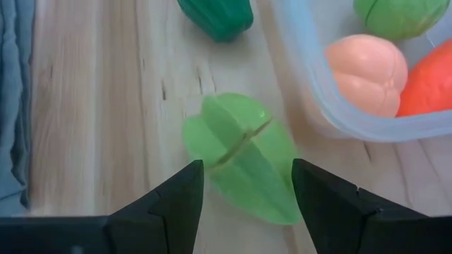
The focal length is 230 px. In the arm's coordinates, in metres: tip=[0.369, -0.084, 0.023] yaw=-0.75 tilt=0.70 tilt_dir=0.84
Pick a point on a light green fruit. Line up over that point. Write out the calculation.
Light green fruit: at (236, 137)
Going straight down, the gripper lands at: (249, 167)
Gap right in the picture ≈ -0.007 m
Gap up in the picture ≈ 0.014 m
Picture right, in the arm's axes = (cos(yaw), sin(yaw)) = (cos(-0.75), sin(-0.75)) = (0.732, -0.682)
Picture up, in the arm's axes = (-sin(yaw), cos(yaw)) = (0.682, 0.732)
Move = gap right · picture right + gap up · picture up = -0.007 · (0.732, -0.682) + 0.014 · (0.682, 0.732) = (0.004, 0.015) m
Goal = tip + move = (0.369, -0.084) + (0.004, 0.015) = (0.373, -0.069) m
Distance to move = √(0.004² + 0.015²) = 0.016 m
Lined up before moving (within 0.02 m)? 0.016 < 0.02, so yes
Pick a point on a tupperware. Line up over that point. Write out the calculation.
Tupperware: at (316, 21)
Going straight down, the gripper lands at: (249, 167)
Gap right in the picture ≈ 0.059 m
Gap up in the picture ≈ 0.121 m
Picture right, in the arm's axes = (cos(yaw), sin(yaw)) = (cos(-0.75), sin(-0.75)) = (0.732, -0.682)
Picture up, in the arm's axes = (-sin(yaw), cos(yaw)) = (0.682, 0.732)
Move = gap right · picture right + gap up · picture up = 0.059 · (0.732, -0.682) + 0.121 · (0.682, 0.732) = (0.126, 0.048) m
Goal = tip + move = (0.369, -0.084) + (0.126, 0.048) = (0.495, -0.036) m
Distance to move = √(0.126² + 0.048²) = 0.135 m
Lined up before moving (within 0.02 m)? 0.135 ≥ 0.02, so no
